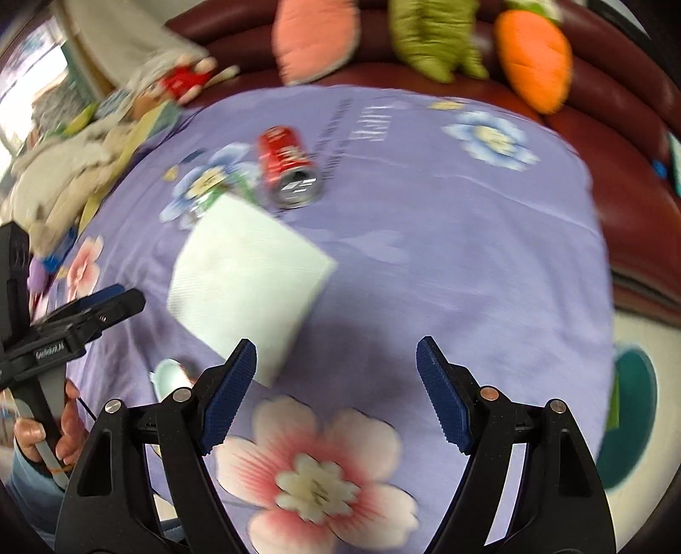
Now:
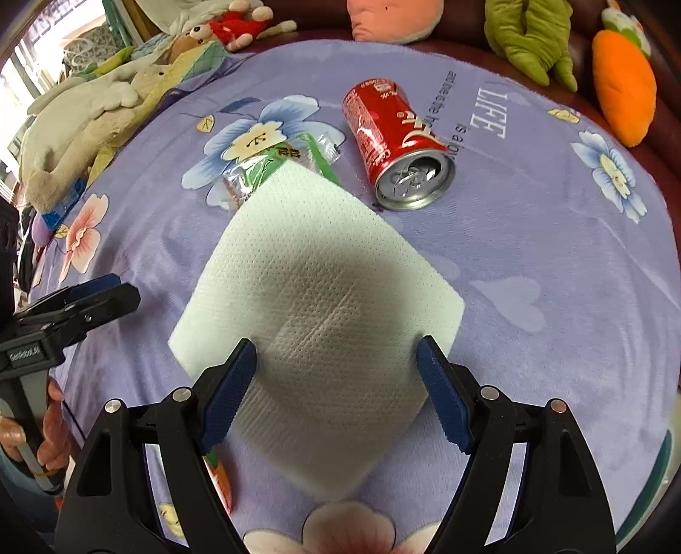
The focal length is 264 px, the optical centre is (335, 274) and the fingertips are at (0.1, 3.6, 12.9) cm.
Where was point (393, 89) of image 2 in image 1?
[280, 133]
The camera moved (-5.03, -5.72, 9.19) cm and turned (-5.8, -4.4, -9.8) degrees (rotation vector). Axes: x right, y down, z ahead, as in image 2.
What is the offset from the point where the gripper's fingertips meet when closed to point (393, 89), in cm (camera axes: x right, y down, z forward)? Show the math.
In image 1: (280, 133)
Lens distortion: too large to triangulate
Depth by eye: about 14.4 cm
Right of the camera: about 3.9 cm
Down from the camera: about -12.6 cm
From the fingertips = (right, down, depth) - fingertips = (3.9, -12.6, 14.4) - (0.1, 3.6, 12.9) = (3.8, -16.2, 1.5) cm
Would the fingertips close on that exact spot? no
